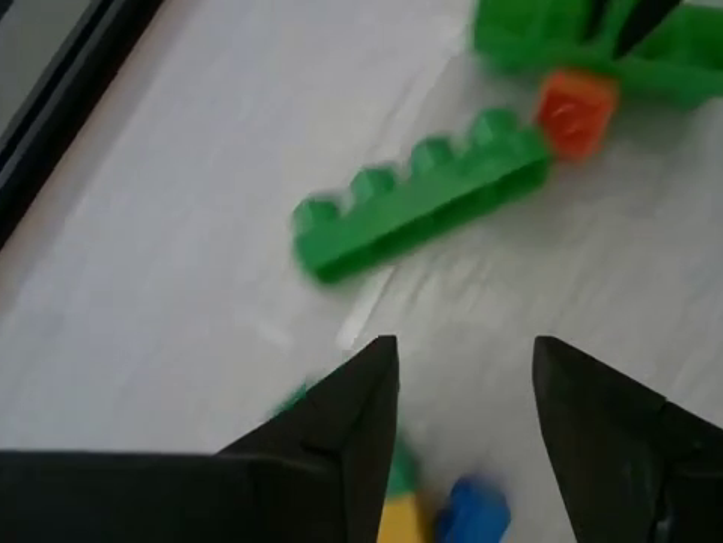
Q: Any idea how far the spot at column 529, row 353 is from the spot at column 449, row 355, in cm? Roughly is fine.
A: 4 cm
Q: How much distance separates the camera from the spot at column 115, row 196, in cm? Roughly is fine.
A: 29 cm
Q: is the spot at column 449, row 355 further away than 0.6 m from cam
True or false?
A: False
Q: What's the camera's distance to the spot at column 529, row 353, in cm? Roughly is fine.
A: 23 cm
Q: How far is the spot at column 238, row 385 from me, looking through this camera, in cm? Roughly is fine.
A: 26 cm
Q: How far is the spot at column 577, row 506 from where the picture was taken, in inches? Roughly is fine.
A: 3 in
